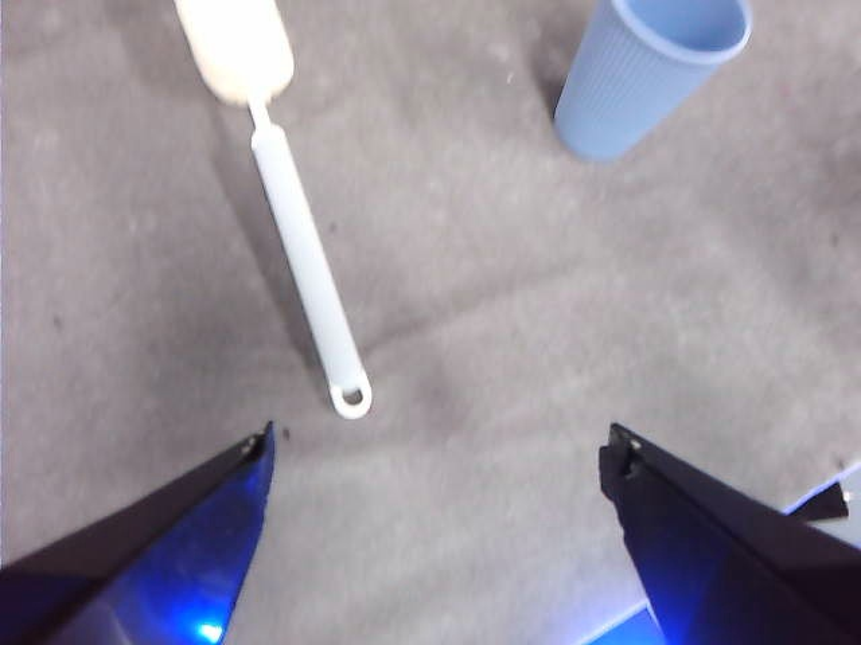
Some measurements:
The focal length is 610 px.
**Question:** By how much, and which way, is the cup at (646, 74) off to the side of the gripper?
**Answer:** Right 11.1 centimeters

**Question:** How far is the fingertip position from the brush at (289, 229)?
**Answer:** 22.0 centimeters

**Question:** Homework: in the wrist camera image, how far above or below the gripper axis is the cup at (646, 74)?
**Answer:** Up 8.2 centimeters

